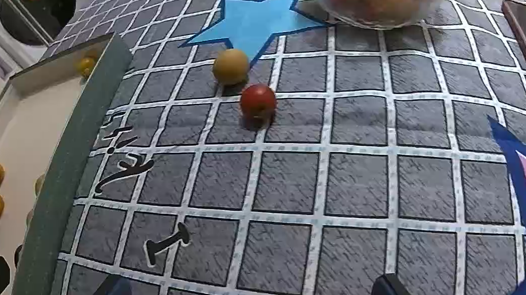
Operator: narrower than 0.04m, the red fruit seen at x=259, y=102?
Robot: yes
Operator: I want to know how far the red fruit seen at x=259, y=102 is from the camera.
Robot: approximately 0.178m
